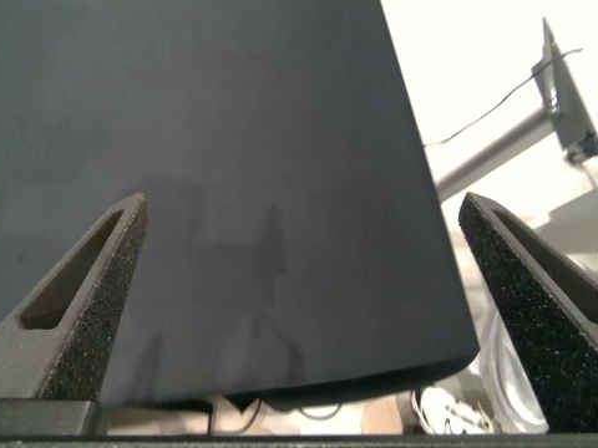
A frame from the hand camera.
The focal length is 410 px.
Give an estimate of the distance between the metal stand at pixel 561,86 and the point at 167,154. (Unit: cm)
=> Roughly 65.4 cm.
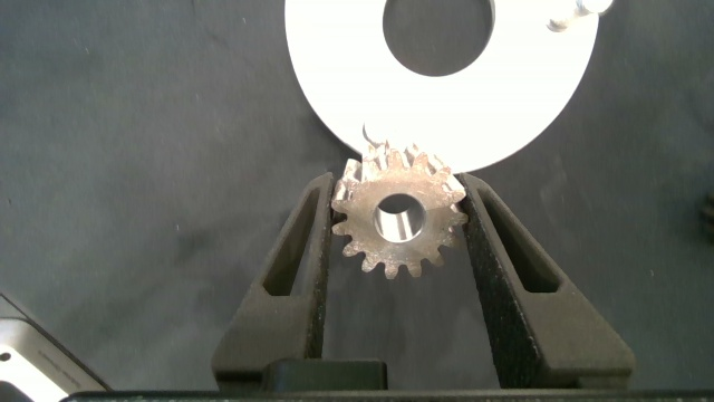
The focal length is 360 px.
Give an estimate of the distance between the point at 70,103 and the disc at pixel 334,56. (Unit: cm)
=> Roughly 13.8 cm.
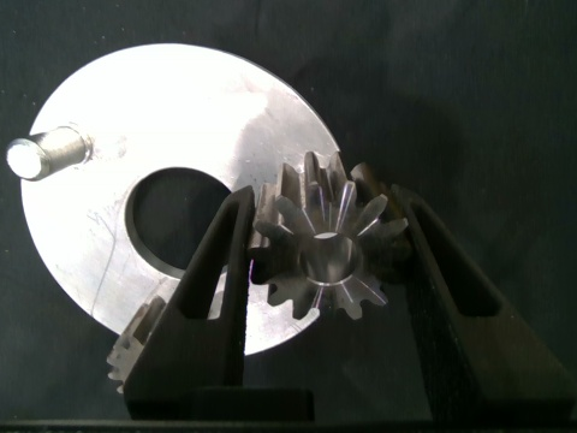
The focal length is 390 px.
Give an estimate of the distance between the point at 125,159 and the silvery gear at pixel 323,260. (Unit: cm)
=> Roughly 9.6 cm.
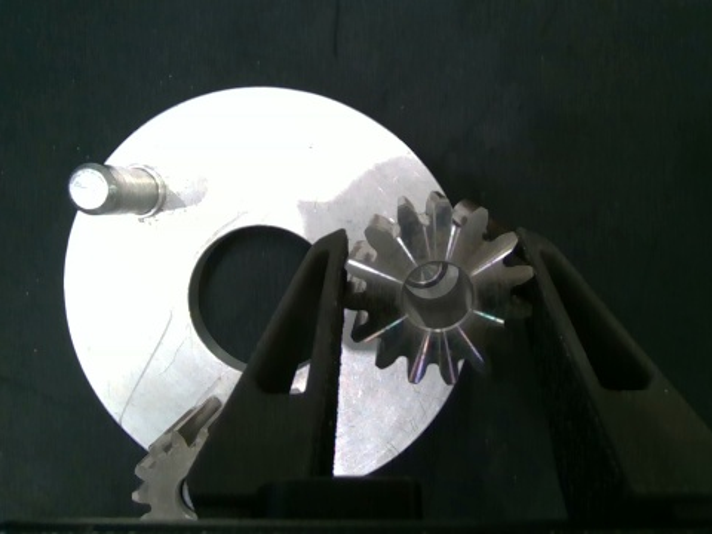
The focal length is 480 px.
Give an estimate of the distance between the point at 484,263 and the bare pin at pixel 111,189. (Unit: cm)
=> Roughly 10.5 cm.
